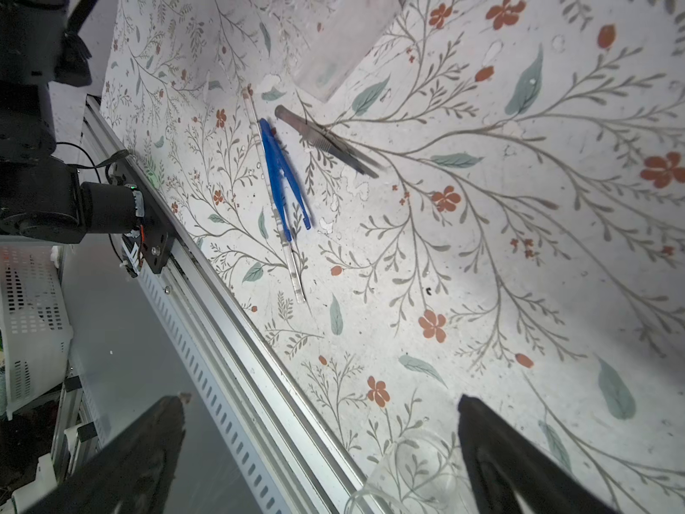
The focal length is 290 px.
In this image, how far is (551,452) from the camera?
0.522 ft

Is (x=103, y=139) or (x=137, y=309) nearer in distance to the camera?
(x=137, y=309)

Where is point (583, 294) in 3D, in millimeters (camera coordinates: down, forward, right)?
(17, 149, 116)

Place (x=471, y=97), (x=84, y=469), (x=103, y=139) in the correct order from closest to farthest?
(x=84, y=469) < (x=471, y=97) < (x=103, y=139)

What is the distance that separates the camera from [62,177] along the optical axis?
0.30 meters

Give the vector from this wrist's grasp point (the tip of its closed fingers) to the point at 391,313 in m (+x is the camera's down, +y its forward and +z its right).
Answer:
(-0.012, 0.107, 0.041)

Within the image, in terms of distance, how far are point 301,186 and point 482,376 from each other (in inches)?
7.01

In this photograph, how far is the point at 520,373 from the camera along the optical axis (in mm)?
164

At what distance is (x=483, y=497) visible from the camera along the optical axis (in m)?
0.09

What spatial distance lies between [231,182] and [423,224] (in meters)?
0.20

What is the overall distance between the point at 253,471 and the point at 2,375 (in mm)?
629

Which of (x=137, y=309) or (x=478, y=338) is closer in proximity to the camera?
(x=478, y=338)

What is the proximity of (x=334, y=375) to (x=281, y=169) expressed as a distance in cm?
16.9

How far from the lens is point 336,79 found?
21.4cm

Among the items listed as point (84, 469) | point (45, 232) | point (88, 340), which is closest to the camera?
point (84, 469)

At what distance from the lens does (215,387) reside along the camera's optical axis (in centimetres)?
31.3

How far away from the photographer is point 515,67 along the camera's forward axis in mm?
158

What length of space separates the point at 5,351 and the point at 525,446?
819mm

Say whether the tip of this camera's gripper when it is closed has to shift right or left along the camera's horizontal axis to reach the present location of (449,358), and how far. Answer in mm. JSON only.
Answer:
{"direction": "right", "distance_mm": 73}

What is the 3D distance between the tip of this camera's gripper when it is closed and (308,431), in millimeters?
179

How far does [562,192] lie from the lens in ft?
0.49

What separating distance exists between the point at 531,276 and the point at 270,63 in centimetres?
25.6

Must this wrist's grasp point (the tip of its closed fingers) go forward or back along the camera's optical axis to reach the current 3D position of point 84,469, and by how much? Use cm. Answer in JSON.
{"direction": "back", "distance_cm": 3.4}

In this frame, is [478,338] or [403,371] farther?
[403,371]

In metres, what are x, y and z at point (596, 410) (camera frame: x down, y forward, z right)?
(0.068, 0.149, 0.121)

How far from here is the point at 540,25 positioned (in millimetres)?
152

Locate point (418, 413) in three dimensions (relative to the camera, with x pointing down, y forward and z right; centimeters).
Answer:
(9.6, 19.6, 4.9)
